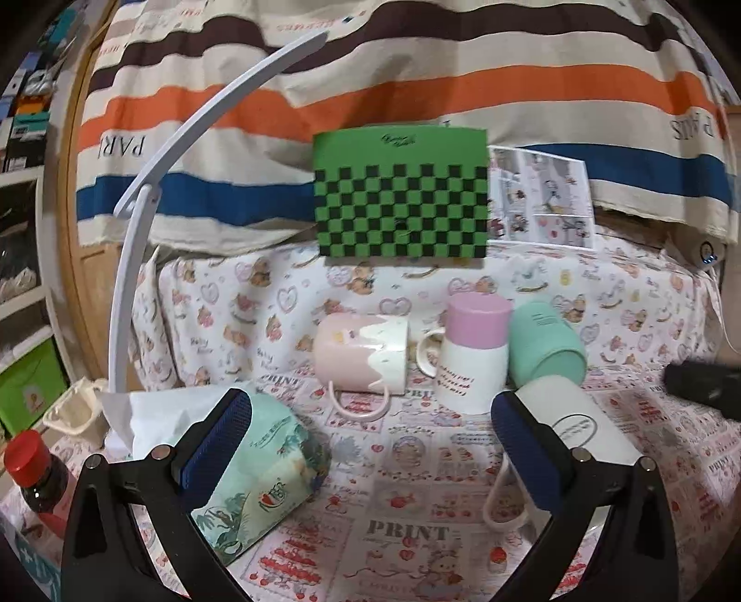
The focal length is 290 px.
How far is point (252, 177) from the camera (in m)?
0.316
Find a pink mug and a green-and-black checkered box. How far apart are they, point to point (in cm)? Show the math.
Pink mug: pixel (359, 352), depth ≈ 26.6 cm
Green-and-black checkered box: pixel (394, 191), depth ≈ 25.8 cm
Offset across the image ≈ 15.8 cm
Depth offset = 26.6 − 25.8 = 0.8 cm
Distance = √(offset across the image² + depth offset²) = √(15.8² + 0.8²) = 15.8 cm
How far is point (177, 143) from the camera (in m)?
0.154
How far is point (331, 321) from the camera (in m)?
0.289
